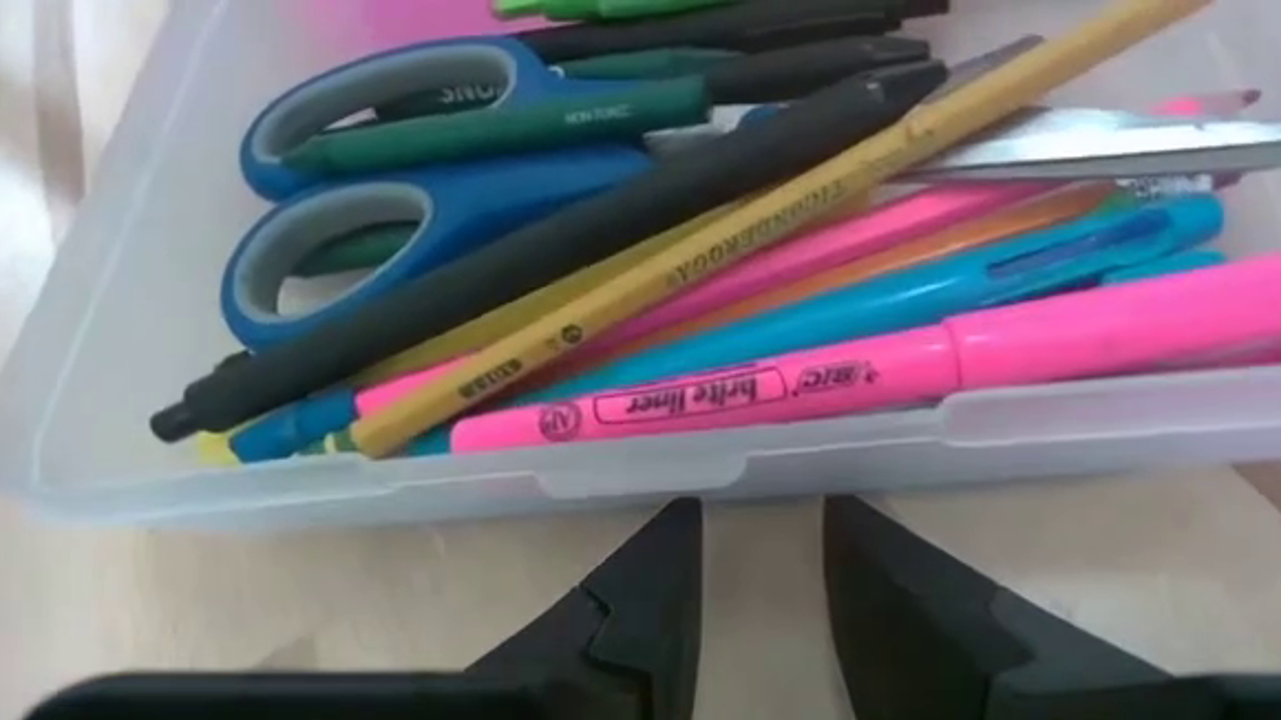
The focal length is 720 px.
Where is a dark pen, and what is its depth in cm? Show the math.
Pixel: (765, 153)
Edge pixels: (537, 222), (561, 276)
Size in pixels = √((561 − 537)² + (276 − 222)²) = 59 px
True size ≈ 1.0 cm
Distance from the camera = focal length × true size / size in pixels = 720 × 1.0 / 59 = 12.2 cm
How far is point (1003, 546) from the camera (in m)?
0.105
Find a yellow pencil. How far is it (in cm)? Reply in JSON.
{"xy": [1098, 36], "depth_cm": 10.5}
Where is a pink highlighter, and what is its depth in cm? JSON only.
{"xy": [1260, 301], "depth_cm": 9.4}
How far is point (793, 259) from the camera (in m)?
0.114
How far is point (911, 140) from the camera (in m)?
0.106
